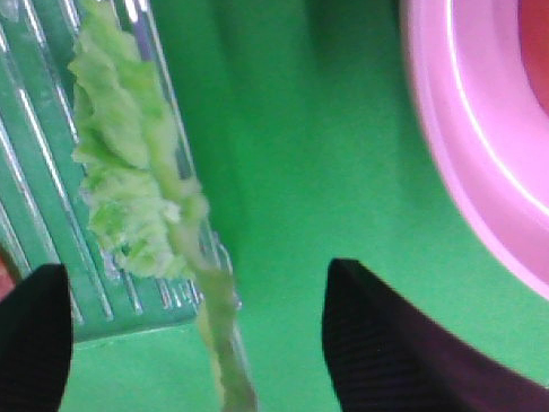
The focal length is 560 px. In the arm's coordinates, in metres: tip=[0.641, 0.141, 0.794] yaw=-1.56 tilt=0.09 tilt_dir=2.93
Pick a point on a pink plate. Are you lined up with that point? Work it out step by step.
Pink plate: pixel (488, 131)
Going straight down, the gripper lands at: (195, 170)
Offset right in the image ≈ 0.080 m
Offset up in the image ≈ 0.021 m
Image right, in the arm's axes = (cos(yaw), sin(yaw)) = (cos(-1.56), sin(-1.56)) = (0.011, -1.000)
Image up, in the arm's axes = (-sin(yaw), cos(yaw)) = (1.000, 0.011)
Move = offset right * image right + offset up * image up = 0.080 * (0.011, -1.000) + 0.021 * (1.000, 0.011) = (0.022, -0.080) m
Goal = tip + move = (0.641, 0.141) + (0.022, -0.080) = (0.663, 0.061) m
Distance to move = sqrt(0.022^2 + (-0.080)^2) = 0.083 m
Lined up (within 0.02 m)? 0.083 >= 0.02, so no
